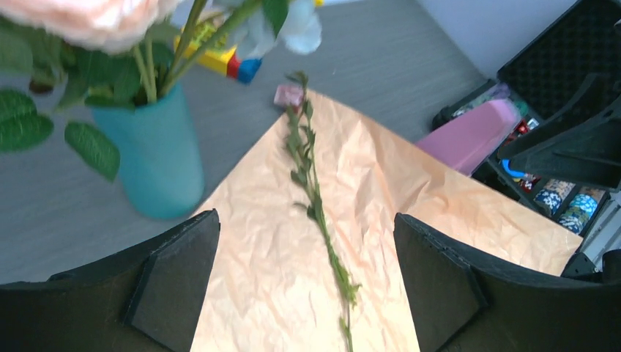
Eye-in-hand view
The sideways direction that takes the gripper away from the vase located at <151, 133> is right.
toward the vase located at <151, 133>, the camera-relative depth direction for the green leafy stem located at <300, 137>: closer
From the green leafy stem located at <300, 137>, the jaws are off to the right as seen in the photo.
